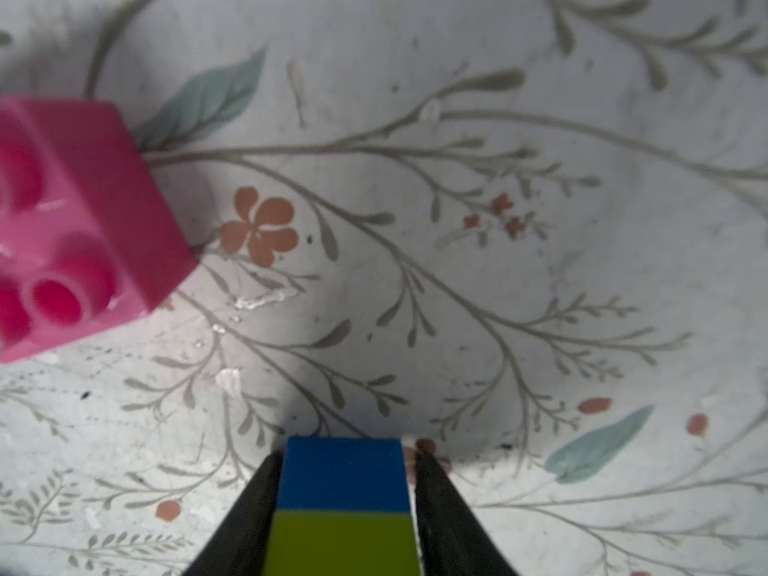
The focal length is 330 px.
If the arm carries something sideways from the blue brick at column 339, row 475 to the pink end brick at column 44, row 244, which direction does it move across the picture, right or left? Answer: left
Turn this picture upside down. Is the pink end brick at column 44, row 244 then on the right or left of the blue brick at column 339, row 475? Answer: right
To make 'the pink end brick at column 44, row 244 is ___ the camera than the blue brick at column 339, row 475' true, which would you put in the blank, farther from or closer to? Answer: closer to
